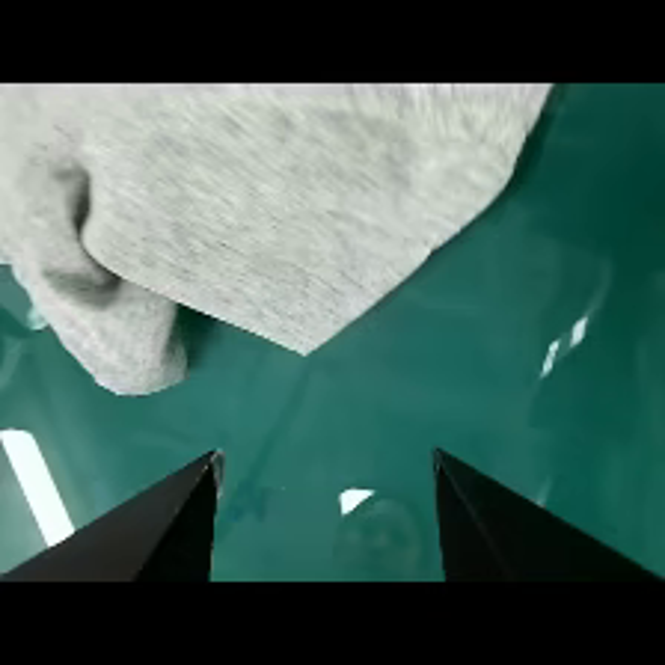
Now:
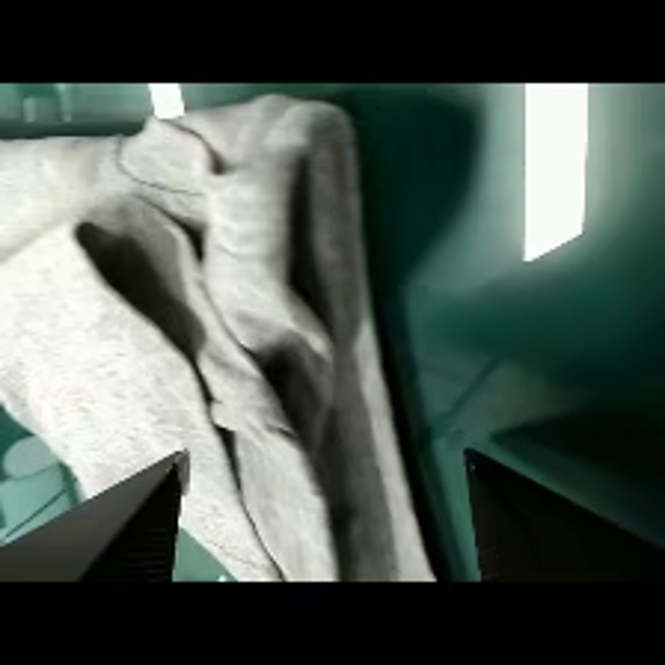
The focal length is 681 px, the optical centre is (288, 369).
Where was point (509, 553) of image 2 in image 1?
on the gripper
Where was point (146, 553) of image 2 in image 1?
on the gripper
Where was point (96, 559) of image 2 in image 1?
on the gripper
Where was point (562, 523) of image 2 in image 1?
on the gripper
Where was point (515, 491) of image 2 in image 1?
on the gripper
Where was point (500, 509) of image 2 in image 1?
on the gripper
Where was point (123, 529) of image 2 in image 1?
on the gripper
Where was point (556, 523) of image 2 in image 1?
on the gripper
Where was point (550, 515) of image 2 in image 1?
on the gripper
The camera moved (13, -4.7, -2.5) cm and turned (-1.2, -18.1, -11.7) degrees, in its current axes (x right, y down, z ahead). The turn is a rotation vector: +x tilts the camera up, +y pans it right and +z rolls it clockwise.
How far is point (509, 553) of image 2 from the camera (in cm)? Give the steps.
Match in image 1: it moves with the camera, so can't triangulate
Depth by eye ≈ 14.4 cm
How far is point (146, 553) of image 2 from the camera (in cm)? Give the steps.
Match in image 1: it moves with the camera, so can't triangulate
Depth by eye ≈ 13.9 cm
